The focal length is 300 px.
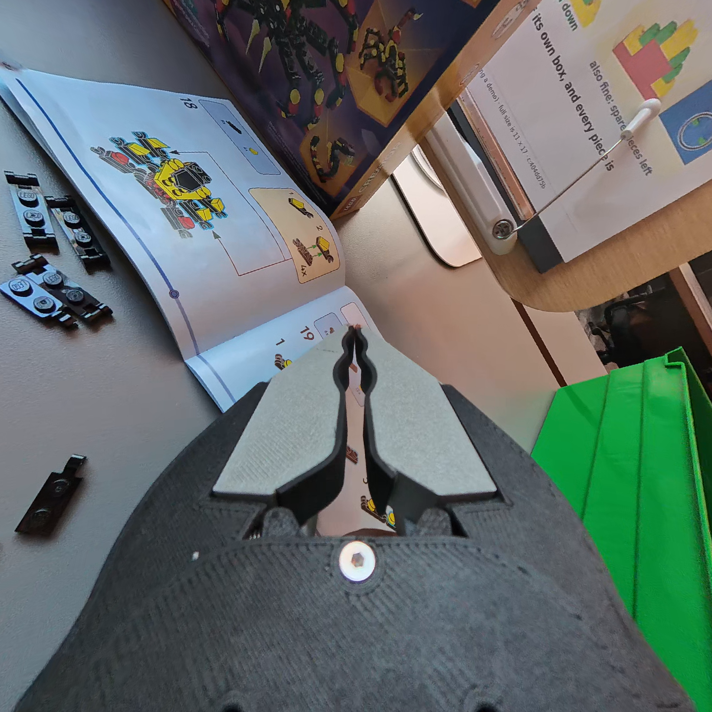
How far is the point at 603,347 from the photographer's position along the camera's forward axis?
6.438ft

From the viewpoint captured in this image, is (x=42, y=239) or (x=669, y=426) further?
(x=669, y=426)

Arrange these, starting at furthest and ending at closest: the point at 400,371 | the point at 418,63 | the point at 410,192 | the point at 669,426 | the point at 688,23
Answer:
the point at 410,192 > the point at 669,426 > the point at 688,23 > the point at 418,63 > the point at 400,371

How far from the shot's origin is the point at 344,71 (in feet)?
0.458

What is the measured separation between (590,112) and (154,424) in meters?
0.269

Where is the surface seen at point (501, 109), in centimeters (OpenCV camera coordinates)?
(8.6, -14.6, 17.7)

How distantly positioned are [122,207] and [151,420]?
80 mm

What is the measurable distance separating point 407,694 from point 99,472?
0.360 ft

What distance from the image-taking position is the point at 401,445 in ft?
0.246

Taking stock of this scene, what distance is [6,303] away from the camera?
98mm

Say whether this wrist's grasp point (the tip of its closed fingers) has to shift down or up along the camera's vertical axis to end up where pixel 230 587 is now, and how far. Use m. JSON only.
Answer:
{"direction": "down", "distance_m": 0.050}

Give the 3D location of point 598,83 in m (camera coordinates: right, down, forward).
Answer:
(0.133, -0.149, 0.164)

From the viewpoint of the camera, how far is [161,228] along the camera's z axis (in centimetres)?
11.6

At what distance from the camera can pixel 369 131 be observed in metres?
0.149

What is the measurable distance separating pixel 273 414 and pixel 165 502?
31 millimetres

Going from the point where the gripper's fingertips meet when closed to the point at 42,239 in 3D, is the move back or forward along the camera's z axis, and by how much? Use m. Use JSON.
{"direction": "back", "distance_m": 0.048}

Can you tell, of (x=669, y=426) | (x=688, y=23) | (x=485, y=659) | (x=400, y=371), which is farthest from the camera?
(x=669, y=426)

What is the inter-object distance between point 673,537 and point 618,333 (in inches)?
85.53

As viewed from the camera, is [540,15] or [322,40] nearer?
[322,40]

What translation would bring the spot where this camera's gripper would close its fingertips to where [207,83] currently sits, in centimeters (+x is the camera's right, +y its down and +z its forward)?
(-8.5, -14.4, 2.0)

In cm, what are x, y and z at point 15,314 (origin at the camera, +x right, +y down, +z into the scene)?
(-11.2, -1.4, 9.8)

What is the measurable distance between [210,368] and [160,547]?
0.263 ft

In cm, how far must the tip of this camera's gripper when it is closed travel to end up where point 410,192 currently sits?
17.9

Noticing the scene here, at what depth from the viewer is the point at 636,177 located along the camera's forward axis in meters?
0.171

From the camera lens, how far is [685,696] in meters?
0.040

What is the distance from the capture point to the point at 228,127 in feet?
0.540
